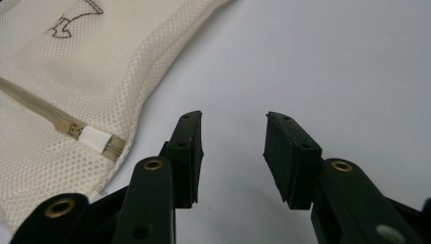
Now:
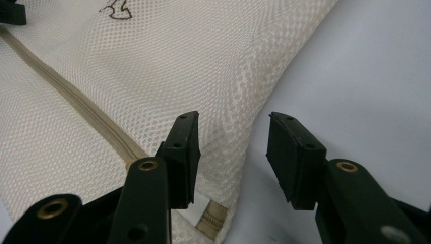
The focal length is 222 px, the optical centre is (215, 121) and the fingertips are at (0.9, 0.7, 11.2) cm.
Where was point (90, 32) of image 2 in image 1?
[35, 46]
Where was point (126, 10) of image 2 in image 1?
[66, 31]
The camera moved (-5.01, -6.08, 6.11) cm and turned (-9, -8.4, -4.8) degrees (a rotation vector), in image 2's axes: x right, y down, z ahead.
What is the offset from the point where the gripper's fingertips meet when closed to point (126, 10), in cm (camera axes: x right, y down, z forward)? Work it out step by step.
Match in image 1: (66, 31)
Lens distortion: small
Without the rotation = (66, 31) rotated by (9, 8.4, 4.8) degrees = (109, -14)
Parallax in y = -14 - 10 = -24 px
Pixels from centre = -14 - 121 = -135 px
Depth = (focal length * move down - pixels from centre * move ahead) / parallax = (222 * (-6.08) - (-135) * 6.11) / (-24) = (-1349.76 - (-824.85)) / (-24) = -524.91 / (-24) = 21.9 cm
Right of the camera ~ -8.8 cm
Down from the camera ~ -11.1 cm
Offset = (right, down, depth) - fingertips = (-8.8, -11.1, 21.9) - (0.9, 0.7, 11.2) = (-9.7, -11.8, 10.7) cm
Is that point where the fingertips would close? no
